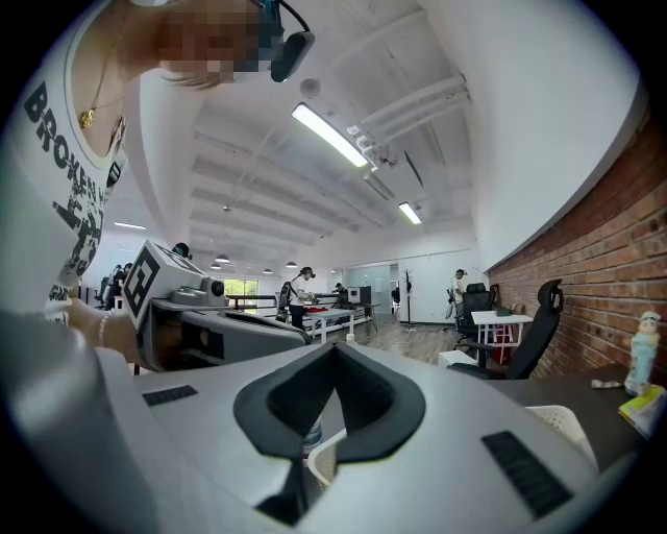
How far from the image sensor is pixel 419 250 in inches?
180.24

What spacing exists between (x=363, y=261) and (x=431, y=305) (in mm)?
2748

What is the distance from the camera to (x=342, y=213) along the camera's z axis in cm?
494.5

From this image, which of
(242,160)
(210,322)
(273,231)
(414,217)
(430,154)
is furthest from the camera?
(273,231)

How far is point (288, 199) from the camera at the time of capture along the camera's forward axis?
392.2 cm

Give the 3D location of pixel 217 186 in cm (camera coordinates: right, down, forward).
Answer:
(-293.6, -197.4, 310.1)

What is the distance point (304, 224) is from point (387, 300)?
3860mm

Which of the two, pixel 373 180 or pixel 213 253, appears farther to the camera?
pixel 213 253

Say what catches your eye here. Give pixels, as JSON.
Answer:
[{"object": "bottle", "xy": [311, 434]}]

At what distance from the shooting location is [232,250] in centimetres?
555.0

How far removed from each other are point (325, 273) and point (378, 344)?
131.01 inches

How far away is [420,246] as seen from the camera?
15.006 ft

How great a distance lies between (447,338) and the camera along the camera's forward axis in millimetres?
2808

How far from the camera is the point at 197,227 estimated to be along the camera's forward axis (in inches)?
176.45

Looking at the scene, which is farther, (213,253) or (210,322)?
(213,253)

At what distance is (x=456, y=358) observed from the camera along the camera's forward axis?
1.44 m

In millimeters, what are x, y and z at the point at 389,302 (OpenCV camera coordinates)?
(1780, 1240, 5006)

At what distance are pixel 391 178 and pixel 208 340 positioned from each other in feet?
8.98
